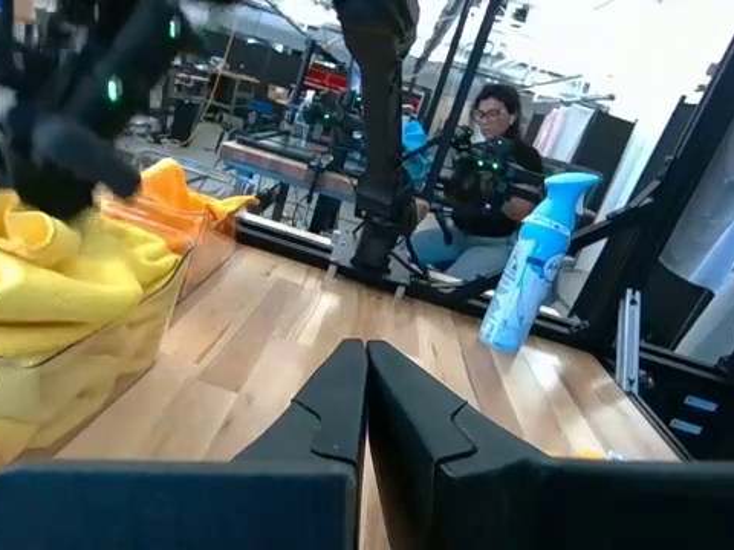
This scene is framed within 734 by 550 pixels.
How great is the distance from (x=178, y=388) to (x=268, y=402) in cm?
7.4

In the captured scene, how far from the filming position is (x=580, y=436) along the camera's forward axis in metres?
0.528

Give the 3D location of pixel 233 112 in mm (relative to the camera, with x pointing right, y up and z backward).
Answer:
(-1117, 1356, -4051)

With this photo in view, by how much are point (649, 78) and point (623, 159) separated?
646 millimetres

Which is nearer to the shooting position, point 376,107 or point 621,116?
point 376,107

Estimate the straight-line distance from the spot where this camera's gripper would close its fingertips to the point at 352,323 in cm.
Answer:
50.5

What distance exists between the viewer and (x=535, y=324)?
790mm

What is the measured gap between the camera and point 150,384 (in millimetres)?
378

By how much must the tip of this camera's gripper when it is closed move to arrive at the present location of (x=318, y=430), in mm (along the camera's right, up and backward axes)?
(-7, 0, 45)

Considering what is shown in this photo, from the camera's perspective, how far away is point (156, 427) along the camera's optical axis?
0.338 meters

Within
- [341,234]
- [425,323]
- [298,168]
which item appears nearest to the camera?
[425,323]

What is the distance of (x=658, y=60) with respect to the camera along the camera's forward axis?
13.131ft

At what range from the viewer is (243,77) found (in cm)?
399.1

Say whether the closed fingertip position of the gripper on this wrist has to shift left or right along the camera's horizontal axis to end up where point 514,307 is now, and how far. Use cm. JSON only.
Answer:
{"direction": "right", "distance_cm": 18.9}

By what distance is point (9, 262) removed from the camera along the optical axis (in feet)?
0.729

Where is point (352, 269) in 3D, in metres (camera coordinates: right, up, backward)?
(-0.024, 0.008, -0.759)

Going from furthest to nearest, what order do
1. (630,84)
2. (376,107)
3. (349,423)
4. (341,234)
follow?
(630,84)
(341,234)
(376,107)
(349,423)

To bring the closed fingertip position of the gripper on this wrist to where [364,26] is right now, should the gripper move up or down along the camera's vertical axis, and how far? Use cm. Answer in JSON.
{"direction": "up", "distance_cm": 28.4}

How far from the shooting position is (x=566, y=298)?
844 mm

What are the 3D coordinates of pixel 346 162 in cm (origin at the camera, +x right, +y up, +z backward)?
(-8.4, 44.1, -195.4)

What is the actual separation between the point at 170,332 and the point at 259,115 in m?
3.905

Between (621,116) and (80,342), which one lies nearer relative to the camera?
(80,342)

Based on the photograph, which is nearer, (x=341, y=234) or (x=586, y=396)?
(x=586, y=396)

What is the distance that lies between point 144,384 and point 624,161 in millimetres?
4432

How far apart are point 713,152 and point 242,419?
70.2 centimetres

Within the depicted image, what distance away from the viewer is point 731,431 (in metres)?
0.814

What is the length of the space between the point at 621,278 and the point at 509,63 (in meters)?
3.850
